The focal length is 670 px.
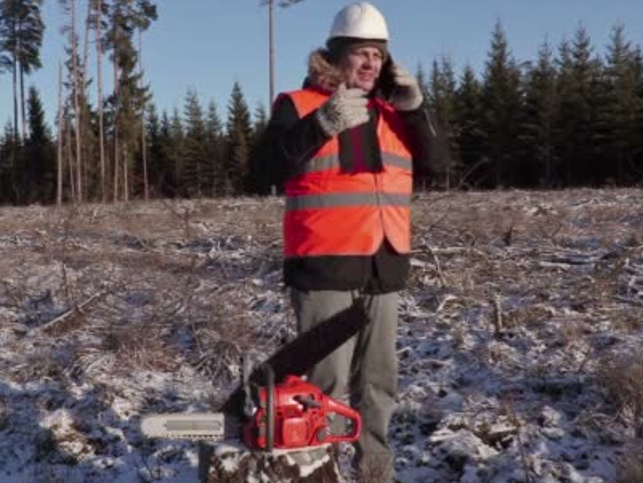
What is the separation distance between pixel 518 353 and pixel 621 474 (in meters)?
1.61

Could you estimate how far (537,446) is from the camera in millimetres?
3422

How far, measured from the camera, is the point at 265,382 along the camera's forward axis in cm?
240

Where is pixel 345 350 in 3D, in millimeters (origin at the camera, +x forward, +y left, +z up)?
(2877, -100, -465)

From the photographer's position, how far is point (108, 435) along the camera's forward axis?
12.5 feet

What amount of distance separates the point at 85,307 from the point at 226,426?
13.0ft

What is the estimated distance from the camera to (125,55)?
31863mm

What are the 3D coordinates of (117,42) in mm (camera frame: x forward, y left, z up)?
(30964, 9545, 9315)

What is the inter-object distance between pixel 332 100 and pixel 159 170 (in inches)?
1731

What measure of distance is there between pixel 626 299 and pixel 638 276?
0.55 m

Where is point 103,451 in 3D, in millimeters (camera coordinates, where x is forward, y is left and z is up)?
(3698, 1221, -1176)

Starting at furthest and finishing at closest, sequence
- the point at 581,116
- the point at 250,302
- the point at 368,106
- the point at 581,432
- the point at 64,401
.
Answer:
the point at 581,116 → the point at 250,302 → the point at 64,401 → the point at 581,432 → the point at 368,106

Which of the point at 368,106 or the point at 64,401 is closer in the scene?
the point at 368,106

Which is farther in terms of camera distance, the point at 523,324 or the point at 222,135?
the point at 222,135

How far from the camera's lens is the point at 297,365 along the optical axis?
250 centimetres

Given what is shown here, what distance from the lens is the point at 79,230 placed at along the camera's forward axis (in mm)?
11589

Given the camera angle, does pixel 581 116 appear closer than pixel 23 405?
No

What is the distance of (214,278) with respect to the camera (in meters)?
6.85

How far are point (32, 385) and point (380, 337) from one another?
9.30 ft

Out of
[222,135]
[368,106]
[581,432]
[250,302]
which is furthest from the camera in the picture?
[222,135]

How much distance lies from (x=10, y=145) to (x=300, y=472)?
48.9 metres

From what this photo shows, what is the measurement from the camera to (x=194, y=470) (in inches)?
123

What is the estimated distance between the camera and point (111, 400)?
417cm
